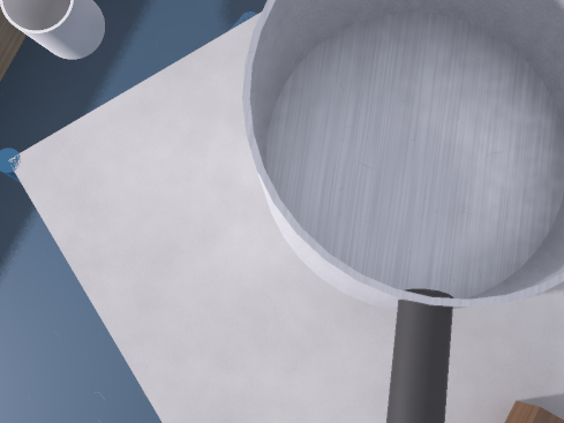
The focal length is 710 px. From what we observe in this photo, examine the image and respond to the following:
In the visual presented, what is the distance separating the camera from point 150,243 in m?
0.370

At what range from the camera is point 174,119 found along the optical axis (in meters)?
0.382

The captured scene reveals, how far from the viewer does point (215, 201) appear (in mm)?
373

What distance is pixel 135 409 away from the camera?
3.100 feet

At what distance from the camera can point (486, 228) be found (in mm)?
364

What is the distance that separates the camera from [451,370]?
0.354 metres

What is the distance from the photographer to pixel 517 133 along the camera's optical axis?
1.223ft

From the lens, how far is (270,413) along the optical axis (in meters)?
0.352

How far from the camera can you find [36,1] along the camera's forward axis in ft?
2.775

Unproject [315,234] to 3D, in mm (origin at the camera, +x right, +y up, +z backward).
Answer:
(17, -12, -365)

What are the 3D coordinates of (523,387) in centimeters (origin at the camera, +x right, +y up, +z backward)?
(12.2, -9.0, -35.2)

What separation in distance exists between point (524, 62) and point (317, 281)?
16.2 cm

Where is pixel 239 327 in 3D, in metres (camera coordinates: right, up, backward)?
(-0.022, -0.060, -0.361)
